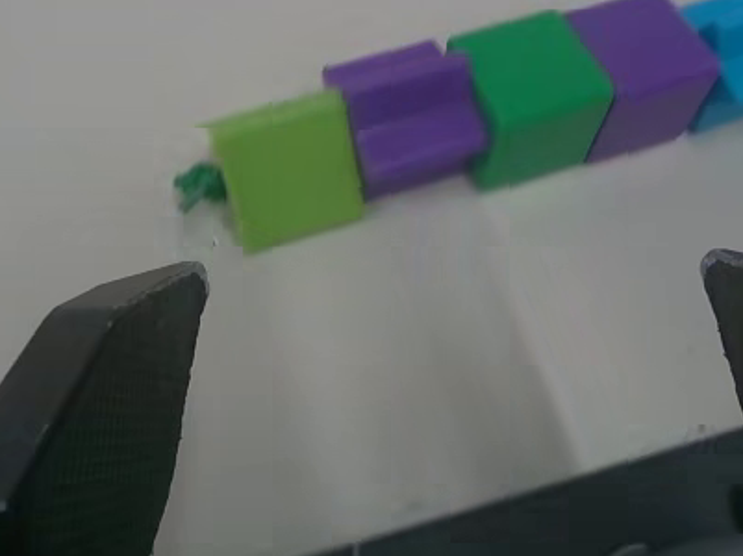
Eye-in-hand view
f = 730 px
Which side of the purple block at pixel column 664, row 69, right or left in the camera view, faces away from the purple cube at pixel column 417, row 125?
Right

A crop window starts centred on the image; to move it farther from the green block at pixel column 545, row 95, should it slide left or right?
Left

In 'from the camera, the purple cube at pixel column 417, row 125 is on the ___ of the purple block at pixel column 664, row 69', which option is correct, right or left?
Left

